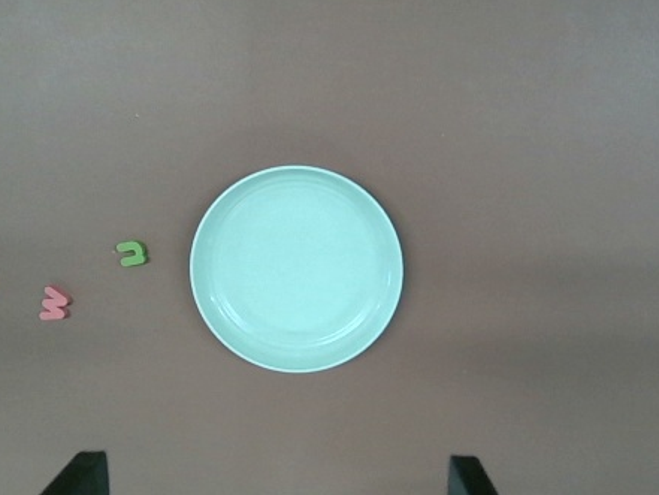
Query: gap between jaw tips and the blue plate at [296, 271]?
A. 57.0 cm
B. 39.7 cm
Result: B. 39.7 cm
